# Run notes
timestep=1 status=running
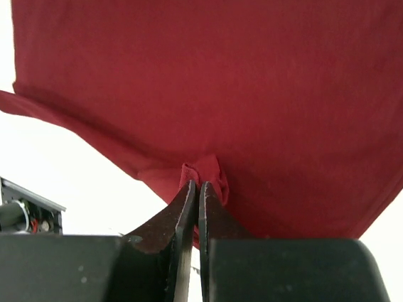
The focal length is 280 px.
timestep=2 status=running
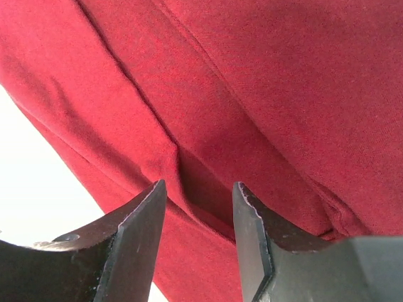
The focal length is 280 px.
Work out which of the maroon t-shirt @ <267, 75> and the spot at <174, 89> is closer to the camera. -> The maroon t-shirt @ <267, 75>.
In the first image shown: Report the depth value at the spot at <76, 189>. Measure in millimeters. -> 473 millimeters.
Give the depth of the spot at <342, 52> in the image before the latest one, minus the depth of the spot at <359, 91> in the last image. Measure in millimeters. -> 106 millimeters.
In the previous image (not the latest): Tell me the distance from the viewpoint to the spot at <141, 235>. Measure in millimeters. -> 78 millimeters.
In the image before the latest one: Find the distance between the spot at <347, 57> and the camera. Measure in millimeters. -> 230 millimeters.
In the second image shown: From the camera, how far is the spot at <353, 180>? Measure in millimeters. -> 130 millimeters.
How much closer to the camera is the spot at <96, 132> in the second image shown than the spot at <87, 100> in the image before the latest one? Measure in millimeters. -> 220 millimeters.
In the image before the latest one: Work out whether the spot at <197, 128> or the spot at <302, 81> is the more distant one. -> The spot at <197, 128>.
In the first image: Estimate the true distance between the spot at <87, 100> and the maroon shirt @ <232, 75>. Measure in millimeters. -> 246 millimeters.
